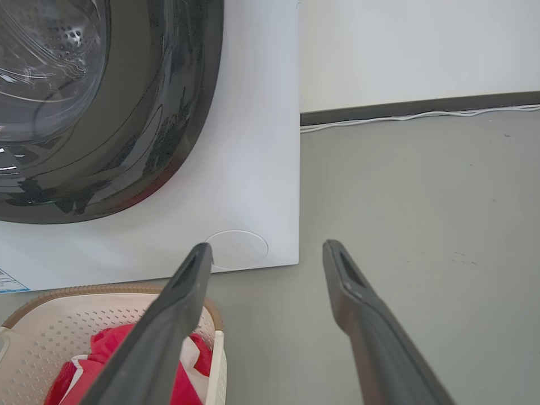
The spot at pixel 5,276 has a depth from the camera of 47 cm.
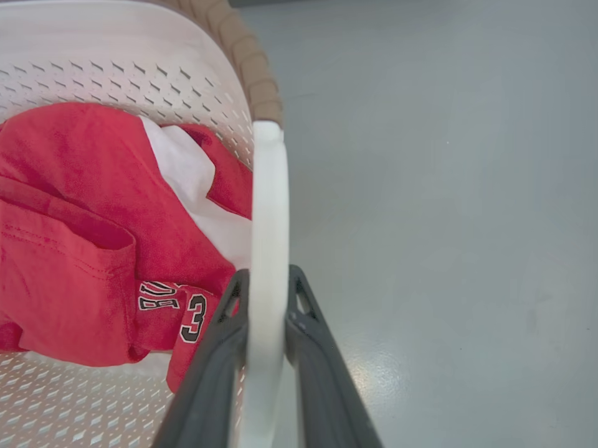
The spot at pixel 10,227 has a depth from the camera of 16 cm.
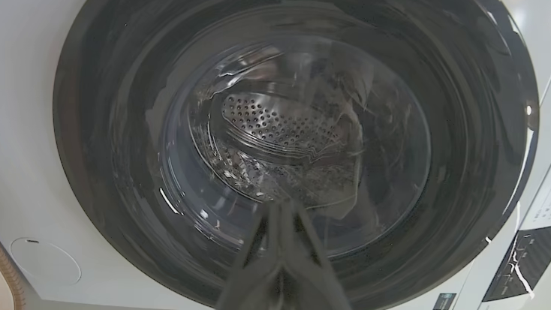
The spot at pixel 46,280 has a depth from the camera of 59 cm.
